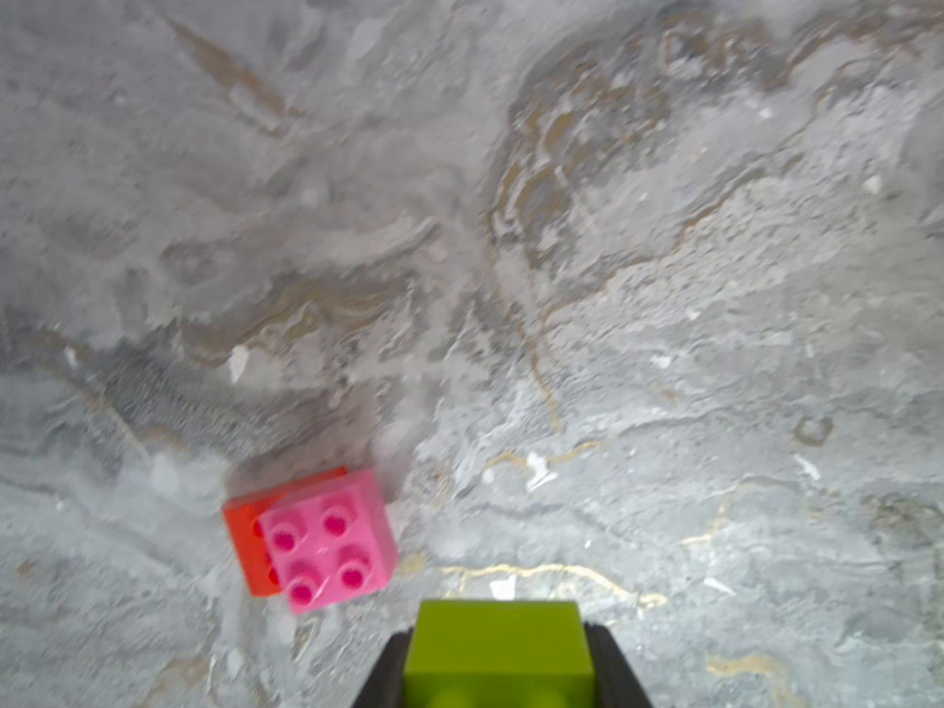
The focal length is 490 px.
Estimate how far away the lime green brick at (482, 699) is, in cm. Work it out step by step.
Physical span ≈ 2.8 cm
Opposite edges: (405, 699), (594, 699)
Span in the image = 594 − 405 = 189 px
Depth = focal length × physical span / span in the image = 490 × 2.8 / 189 = 7.3 cm
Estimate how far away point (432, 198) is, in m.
0.17
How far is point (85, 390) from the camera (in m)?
0.18
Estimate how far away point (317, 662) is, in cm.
19.1
